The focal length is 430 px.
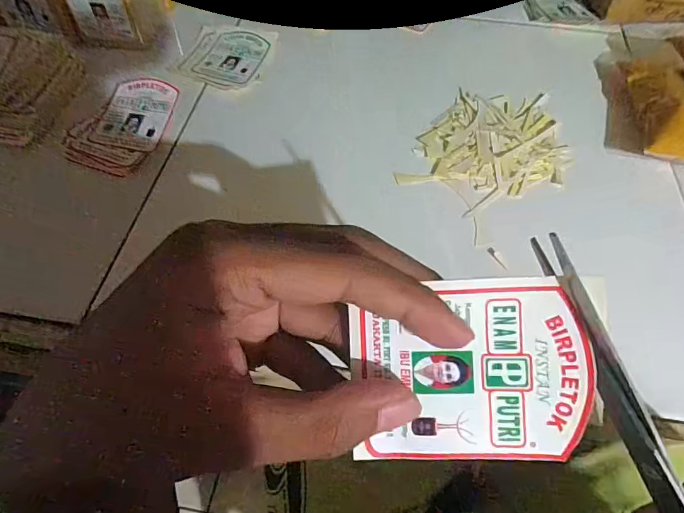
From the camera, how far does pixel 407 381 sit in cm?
14.5

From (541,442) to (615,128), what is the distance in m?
0.328

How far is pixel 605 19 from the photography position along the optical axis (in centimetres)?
44.9

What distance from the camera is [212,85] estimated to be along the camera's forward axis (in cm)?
37.5

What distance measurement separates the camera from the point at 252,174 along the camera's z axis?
32.7 centimetres

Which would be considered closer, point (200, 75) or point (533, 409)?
point (533, 409)

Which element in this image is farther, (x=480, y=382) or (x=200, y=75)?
(x=200, y=75)

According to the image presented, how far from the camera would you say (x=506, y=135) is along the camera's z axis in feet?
1.159

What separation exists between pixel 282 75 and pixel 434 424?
34.5cm

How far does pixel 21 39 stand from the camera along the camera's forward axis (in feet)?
1.126

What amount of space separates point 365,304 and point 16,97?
0.352 meters

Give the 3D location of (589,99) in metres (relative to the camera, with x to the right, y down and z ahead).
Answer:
(0.226, -0.143, 0.393)

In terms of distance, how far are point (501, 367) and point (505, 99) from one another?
1.033 ft

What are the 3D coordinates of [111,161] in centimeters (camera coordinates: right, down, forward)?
(-16.8, -7.0, 31.5)

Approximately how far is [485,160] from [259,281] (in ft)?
0.893

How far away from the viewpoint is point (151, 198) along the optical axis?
0.309 meters

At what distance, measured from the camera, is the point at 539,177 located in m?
0.336

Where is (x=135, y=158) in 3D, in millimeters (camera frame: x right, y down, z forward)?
(-153, -72, 319)

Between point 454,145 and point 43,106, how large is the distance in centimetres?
32.2

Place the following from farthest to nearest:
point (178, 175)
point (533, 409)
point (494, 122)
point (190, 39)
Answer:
point (190, 39)
point (494, 122)
point (178, 175)
point (533, 409)

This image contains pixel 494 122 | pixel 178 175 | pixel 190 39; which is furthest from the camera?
pixel 190 39

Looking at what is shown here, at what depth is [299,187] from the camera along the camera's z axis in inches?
12.79

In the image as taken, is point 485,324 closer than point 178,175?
Yes
